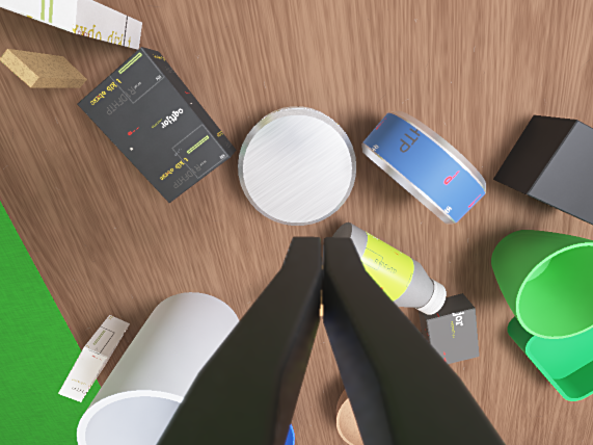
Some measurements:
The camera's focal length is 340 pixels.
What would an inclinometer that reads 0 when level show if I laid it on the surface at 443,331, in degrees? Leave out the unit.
0

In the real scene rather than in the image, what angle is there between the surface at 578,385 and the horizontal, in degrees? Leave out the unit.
90

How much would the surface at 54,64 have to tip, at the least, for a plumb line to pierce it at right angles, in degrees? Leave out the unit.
90

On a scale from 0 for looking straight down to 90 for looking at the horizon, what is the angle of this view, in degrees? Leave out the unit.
22

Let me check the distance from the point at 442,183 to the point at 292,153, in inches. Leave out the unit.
4.0

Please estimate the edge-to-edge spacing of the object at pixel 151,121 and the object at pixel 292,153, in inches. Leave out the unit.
0.2

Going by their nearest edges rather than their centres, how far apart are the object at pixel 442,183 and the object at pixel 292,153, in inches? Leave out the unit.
0.2

